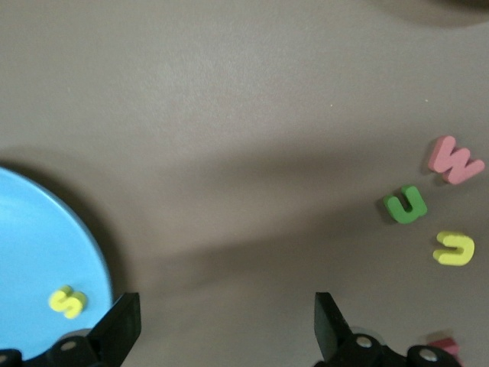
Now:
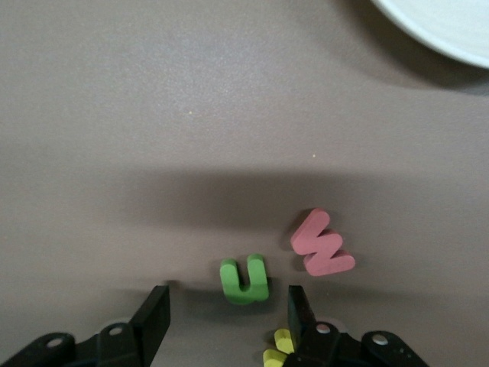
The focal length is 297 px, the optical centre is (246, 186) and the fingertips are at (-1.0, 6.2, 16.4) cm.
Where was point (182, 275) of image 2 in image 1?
[356, 219]
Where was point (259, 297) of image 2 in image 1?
[421, 212]
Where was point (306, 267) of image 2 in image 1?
[448, 179]
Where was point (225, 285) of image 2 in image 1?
[394, 212]
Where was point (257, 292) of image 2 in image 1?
[419, 209]
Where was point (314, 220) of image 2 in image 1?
[443, 145]
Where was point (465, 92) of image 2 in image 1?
out of view
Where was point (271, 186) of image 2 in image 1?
[402, 133]
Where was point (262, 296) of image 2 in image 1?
[423, 211]
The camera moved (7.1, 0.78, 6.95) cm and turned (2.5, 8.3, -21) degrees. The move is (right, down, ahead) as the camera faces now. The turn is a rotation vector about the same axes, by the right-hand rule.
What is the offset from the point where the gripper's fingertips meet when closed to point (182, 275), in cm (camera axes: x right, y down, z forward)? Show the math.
Match in image 1: (356, 219)
Lens distortion: small
With the camera's turn undone = (356, 219) rotated by (-2.5, -8.3, 21) degrees = (290, 259)
Parallax in x = 290 - 182 = 108 px
Pixels from centre = 290 - 246 = 44 px
Depth = (focal length * move right - pixels from centre * move ahead) / parallax = (297 * 7.1 - 44 * 6.95) / 108 = (2108.7 - 305.8) / 108 = 1802.9 / 108 = 16.7 cm
Right of the camera = (x - centre x) * depth / focal length = (182 - 246) * 16.7 / 297 = -3.6 cm
Down from the camera = (y - centre y) * depth / focal length = (275 - 186) * 16.7 / 297 = 5.0 cm
Offset = (right, down, depth) - fingertips = (-3.6, 5.0, 16.7) - (-1.0, 6.2, 16.4) = (-2.6, -1.2, 0.3) cm
Between the fingers? maybe
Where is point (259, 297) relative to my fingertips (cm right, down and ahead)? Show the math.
Match in image 1: (421, 212)
Lens distortion: small
With the camera's turn undone = (421, 212) rotated by (-2.5, -8.3, 21) degrees = (348, 273)
Parallax in x = 348 - 259 = 89 px
Pixels from centre = 348 - 246 = 102 px
Depth = (focal length * move right - pixels from centre * move ahead) / parallax = (297 * 7.1 - 102 * 6.95) / 89 = (2108.7 - 708.9) / 89 = 1399.8 / 89 = 15.7 cm
Right of the camera = (x - centre x) * depth / focal length = (259 - 246) * 15.7 / 297 = 0.7 cm
Down from the camera = (y - centre y) * depth / focal length = (297 - 186) * 15.7 / 297 = 5.9 cm
Offset = (right, down, depth) - fingertips = (0.7, 5.9, 15.7) - (-1.0, 6.2, 16.4) = (1.7, -0.3, -0.7) cm
Between the fingers? yes
